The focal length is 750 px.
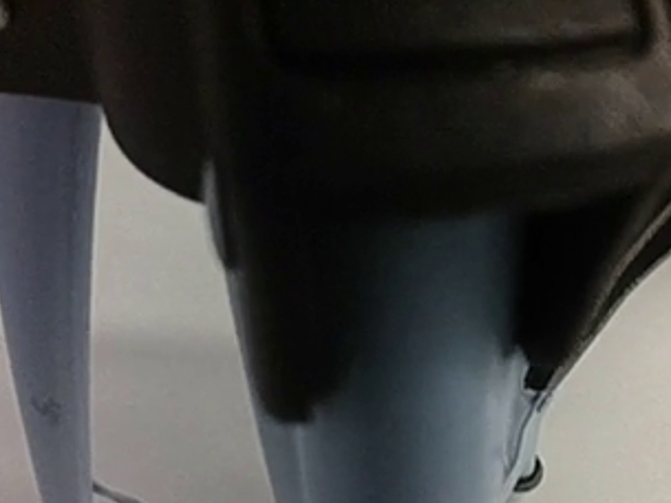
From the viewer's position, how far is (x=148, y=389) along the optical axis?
39.4cm

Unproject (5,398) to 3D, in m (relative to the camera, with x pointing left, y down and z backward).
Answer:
(0.190, 0.080, -0.396)

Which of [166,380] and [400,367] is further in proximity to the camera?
[166,380]

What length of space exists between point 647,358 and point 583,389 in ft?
0.147

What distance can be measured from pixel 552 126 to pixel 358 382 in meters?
0.019

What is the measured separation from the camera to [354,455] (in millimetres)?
48

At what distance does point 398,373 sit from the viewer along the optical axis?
4.5 centimetres

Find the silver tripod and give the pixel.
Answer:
(43, 354)

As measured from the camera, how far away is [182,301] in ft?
1.434

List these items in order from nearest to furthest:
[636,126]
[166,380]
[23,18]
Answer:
[636,126], [23,18], [166,380]

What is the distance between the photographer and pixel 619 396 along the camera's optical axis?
369mm

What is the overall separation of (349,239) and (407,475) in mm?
18

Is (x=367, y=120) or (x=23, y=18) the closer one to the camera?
(x=367, y=120)

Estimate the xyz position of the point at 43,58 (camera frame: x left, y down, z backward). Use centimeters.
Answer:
(2.7, -1.8, -6.3)

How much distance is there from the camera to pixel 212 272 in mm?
454

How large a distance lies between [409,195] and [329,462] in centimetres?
2.1

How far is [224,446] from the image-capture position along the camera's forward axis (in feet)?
1.197

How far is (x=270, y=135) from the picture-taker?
40 millimetres
